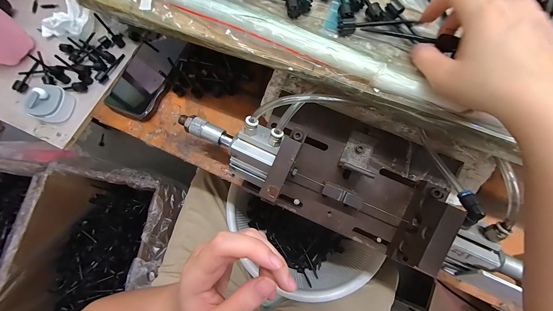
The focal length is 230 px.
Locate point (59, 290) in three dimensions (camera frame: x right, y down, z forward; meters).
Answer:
(-0.626, 0.389, 0.669)

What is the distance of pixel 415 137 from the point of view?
307 millimetres

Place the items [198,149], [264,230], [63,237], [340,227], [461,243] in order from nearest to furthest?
1. [461,243]
2. [340,227]
3. [198,149]
4. [264,230]
5. [63,237]

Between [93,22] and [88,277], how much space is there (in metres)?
0.648

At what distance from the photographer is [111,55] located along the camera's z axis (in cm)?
39.3

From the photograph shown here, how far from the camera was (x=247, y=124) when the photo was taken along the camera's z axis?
0.838 ft

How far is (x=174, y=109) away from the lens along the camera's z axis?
375 millimetres

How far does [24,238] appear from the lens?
57.1 cm

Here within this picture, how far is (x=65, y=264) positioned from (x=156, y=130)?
0.643m

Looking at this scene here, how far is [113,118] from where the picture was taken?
0.371 m

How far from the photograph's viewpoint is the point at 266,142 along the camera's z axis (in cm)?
26.5

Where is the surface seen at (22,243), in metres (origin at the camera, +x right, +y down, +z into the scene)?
(-0.624, 0.215, 0.570)

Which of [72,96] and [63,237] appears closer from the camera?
[72,96]

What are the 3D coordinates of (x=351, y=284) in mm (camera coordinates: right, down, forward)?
(152, 261, 469)

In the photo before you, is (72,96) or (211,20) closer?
(211,20)

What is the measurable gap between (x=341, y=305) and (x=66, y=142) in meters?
0.560

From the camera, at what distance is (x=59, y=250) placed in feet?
2.208

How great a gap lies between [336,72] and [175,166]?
1231 mm

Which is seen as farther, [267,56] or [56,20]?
[56,20]

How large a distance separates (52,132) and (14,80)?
0.352 feet

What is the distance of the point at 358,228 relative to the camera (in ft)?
1.007

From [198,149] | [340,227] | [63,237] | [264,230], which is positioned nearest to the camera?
[340,227]

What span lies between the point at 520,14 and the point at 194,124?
301 mm
